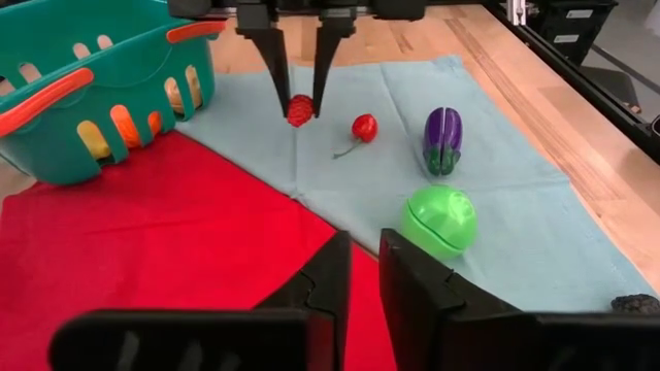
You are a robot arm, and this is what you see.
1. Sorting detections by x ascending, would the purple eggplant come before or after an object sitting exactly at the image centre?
After.
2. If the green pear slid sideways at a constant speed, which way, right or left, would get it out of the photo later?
Left.
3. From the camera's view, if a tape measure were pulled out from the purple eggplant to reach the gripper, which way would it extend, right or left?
Left.
